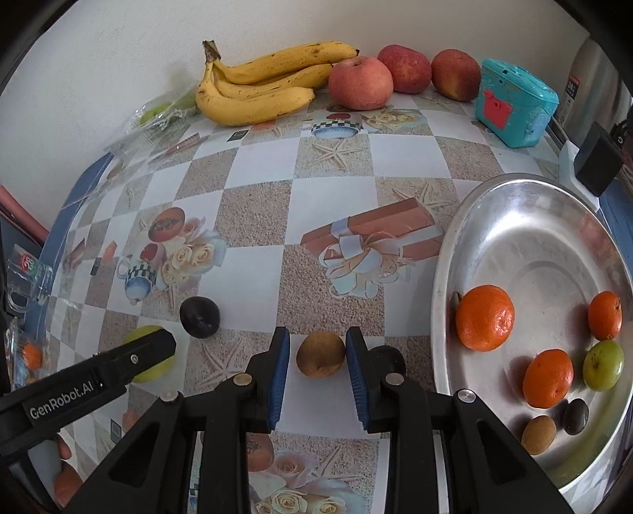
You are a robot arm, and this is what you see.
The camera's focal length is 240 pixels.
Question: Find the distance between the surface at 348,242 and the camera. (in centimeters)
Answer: Approx. 15.9 cm

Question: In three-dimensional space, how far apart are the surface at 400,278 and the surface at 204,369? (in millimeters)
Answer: Approx. 141 mm

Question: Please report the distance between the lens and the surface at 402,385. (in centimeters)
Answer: Approx. 7.3 cm

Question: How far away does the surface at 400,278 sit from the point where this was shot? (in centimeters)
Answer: Approx. 14.4 cm

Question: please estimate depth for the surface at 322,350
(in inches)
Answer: Approx. 4.6 in

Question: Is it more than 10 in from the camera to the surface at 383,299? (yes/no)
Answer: No

